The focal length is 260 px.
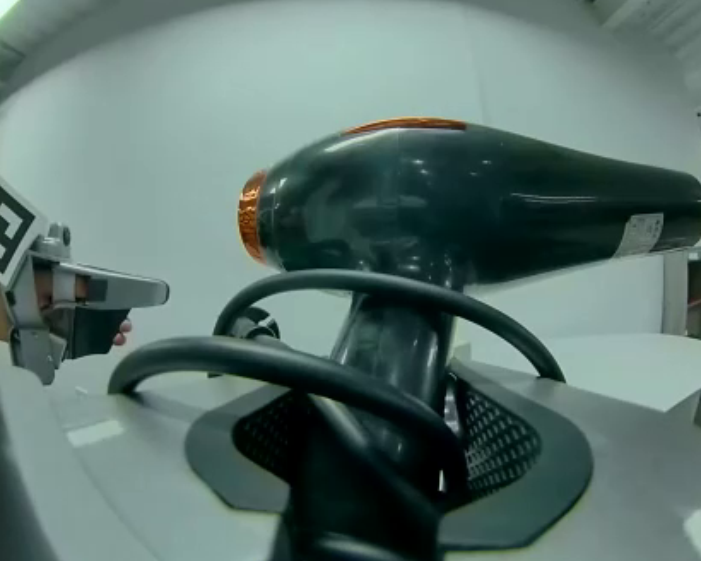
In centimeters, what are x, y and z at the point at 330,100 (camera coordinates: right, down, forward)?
(-8.2, -58.8, 72.9)

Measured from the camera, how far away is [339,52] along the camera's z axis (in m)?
0.712

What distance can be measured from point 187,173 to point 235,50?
0.516 meters

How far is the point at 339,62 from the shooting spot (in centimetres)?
71.5

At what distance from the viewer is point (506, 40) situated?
659mm

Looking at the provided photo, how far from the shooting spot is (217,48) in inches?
28.78

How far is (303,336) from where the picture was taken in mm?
787

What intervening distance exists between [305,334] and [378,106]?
762 millimetres

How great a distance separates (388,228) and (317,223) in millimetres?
31

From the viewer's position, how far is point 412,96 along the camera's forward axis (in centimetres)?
71.5

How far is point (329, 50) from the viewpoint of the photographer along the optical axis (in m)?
0.713

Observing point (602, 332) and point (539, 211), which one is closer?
point (539, 211)

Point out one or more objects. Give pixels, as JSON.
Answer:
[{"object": "black power cable", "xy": [253, 358]}]

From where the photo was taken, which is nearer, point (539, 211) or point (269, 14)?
point (539, 211)

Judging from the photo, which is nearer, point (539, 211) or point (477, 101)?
point (539, 211)

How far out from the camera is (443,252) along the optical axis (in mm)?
97

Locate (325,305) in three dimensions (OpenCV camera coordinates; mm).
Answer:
(-74, 74, 777)

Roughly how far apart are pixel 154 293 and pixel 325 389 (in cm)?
24.0
